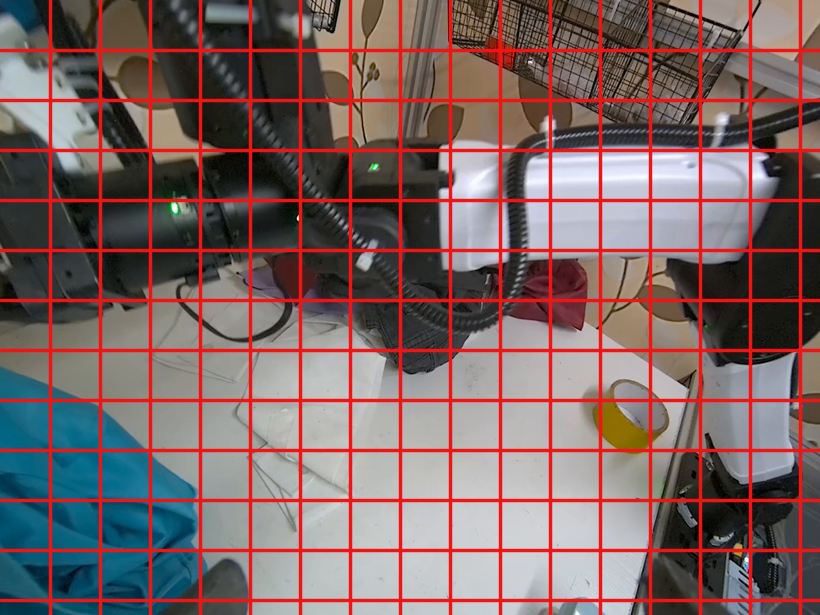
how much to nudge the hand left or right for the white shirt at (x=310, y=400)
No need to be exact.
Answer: Left by 159mm.
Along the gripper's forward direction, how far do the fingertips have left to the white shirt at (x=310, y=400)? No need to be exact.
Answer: 345mm.
